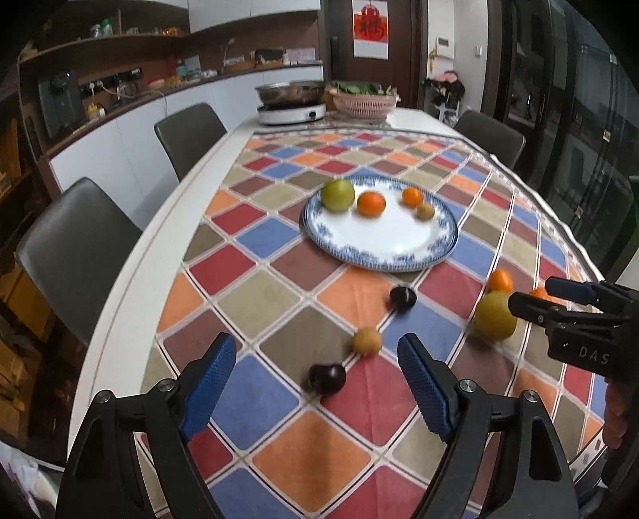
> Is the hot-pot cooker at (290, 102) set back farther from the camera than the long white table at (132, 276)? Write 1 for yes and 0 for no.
1
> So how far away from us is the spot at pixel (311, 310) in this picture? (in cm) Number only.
24.1
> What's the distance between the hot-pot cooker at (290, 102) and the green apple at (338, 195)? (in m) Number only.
0.590
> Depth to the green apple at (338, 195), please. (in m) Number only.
0.317
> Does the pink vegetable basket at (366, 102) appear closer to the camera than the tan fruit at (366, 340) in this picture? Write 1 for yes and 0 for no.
0
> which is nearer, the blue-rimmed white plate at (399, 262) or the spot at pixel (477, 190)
blue-rimmed white plate at (399, 262)
